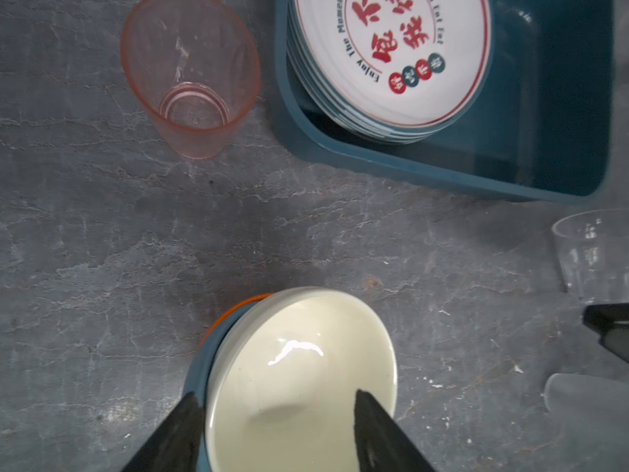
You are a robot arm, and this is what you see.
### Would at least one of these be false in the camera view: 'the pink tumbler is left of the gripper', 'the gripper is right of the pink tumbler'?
no

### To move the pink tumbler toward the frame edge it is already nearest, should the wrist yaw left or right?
right

